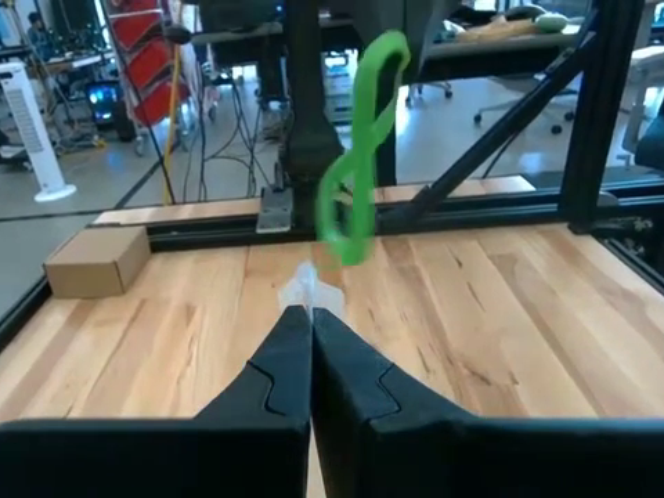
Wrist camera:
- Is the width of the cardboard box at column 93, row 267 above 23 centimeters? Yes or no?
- no
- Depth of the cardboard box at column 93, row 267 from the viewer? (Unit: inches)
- It's roughly 22.6 inches from the lens.
